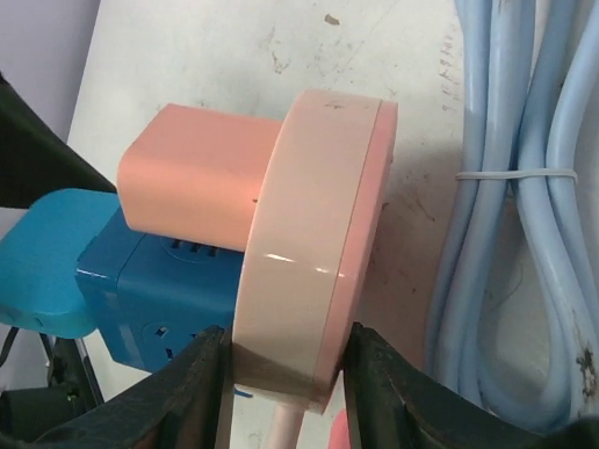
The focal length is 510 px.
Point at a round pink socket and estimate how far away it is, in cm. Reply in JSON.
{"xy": [316, 227], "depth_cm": 11.8}
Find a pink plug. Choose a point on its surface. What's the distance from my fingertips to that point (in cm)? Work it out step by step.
Where the fingertips would meet: pixel (288, 334), depth ≈ 14.9 cm
Pink plug: pixel (194, 175), depth ≈ 13.4 cm
Forward = object depth - fingertip depth = 13.4 - 14.9 = -1.5 cm
Right of the fingertips ≈ -2.5 cm
Down from the fingertips ≈ -4.4 cm
Total distance = √(forward² + right² + down²) = √((-1.5)² + (-2.5)² + (-4.4)²) = 5.3 cm
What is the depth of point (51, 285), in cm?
17.9
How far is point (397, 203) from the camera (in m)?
0.203
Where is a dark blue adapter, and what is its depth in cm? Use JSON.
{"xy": [146, 302], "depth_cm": 15.9}
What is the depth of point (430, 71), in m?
0.194
